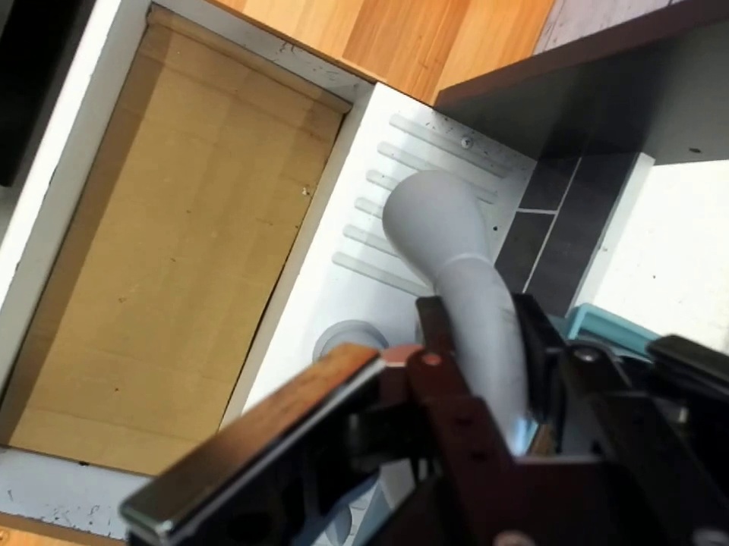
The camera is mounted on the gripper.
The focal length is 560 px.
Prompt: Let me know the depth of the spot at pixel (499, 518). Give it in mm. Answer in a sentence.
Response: The range from the camera to the spot at pixel (499, 518) is 72mm.

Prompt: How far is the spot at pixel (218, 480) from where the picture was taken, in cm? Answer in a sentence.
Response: Seen from the camera, the spot at pixel (218, 480) lies at a depth of 8.9cm.

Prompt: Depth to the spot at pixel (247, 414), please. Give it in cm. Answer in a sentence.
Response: The estimated depth of the spot at pixel (247, 414) from the camera is 10.5cm.

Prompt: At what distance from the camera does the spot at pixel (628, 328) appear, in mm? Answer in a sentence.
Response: The range from the camera to the spot at pixel (628, 328) is 194mm.

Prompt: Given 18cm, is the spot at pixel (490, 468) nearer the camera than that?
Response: yes

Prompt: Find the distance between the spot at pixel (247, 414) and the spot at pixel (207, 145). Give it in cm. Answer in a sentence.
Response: The actual distance between the spot at pixel (247, 414) and the spot at pixel (207, 145) is close to 34.6cm.

